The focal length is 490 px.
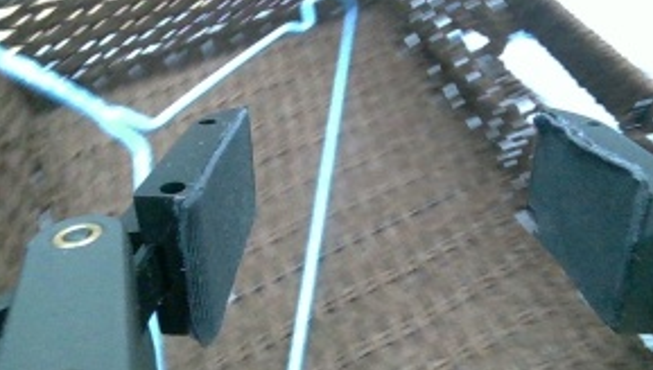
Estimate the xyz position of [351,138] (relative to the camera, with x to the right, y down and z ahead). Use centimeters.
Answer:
(1.6, -2.9, 30.4)

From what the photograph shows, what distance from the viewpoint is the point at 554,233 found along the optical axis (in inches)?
4.10

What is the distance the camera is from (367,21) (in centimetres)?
36.1

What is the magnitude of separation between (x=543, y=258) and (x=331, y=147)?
5.42 inches

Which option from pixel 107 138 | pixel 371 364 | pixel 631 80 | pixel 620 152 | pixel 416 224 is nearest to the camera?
pixel 620 152

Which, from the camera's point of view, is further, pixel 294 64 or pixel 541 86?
pixel 294 64

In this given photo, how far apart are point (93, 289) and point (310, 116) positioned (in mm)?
255

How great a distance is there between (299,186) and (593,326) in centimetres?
17.3

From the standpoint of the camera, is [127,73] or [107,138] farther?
[127,73]

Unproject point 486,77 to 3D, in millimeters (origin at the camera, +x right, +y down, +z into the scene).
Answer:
(91, -61, 272)

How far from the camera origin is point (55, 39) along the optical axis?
301 millimetres

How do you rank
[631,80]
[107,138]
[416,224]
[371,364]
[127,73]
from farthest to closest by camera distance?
[127,73], [107,138], [416,224], [371,364], [631,80]

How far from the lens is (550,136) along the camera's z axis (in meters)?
0.105

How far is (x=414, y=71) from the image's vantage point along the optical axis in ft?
1.100

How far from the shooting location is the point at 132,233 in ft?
0.272

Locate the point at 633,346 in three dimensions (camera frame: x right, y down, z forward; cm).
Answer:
(15.4, 8.1, 23.3)

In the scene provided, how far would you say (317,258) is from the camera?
261 mm

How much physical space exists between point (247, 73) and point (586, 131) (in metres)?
0.267

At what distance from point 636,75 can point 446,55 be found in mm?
127

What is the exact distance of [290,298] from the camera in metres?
0.249

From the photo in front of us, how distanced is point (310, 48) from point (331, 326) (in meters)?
0.197

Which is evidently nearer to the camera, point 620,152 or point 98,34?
point 620,152

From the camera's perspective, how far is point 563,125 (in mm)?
101
